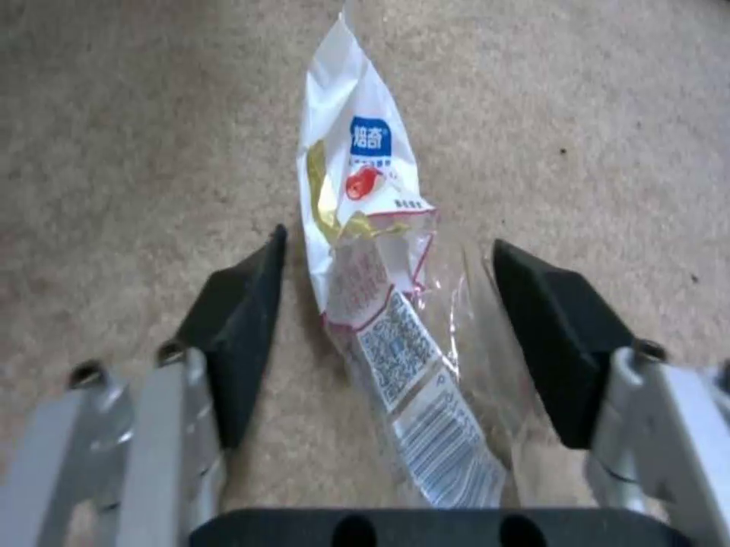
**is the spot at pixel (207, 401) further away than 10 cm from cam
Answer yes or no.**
no

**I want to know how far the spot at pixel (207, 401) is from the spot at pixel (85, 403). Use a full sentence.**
distance from the spot at pixel (207, 401) to the spot at pixel (85, 403) is roughly 2.4 cm

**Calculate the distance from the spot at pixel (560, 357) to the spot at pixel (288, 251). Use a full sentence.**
Between the spot at pixel (560, 357) and the spot at pixel (288, 251), the distance is 9.3 cm.

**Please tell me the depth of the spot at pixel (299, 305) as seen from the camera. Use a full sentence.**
The spot at pixel (299, 305) appears at a camera distance of 13.1 cm.

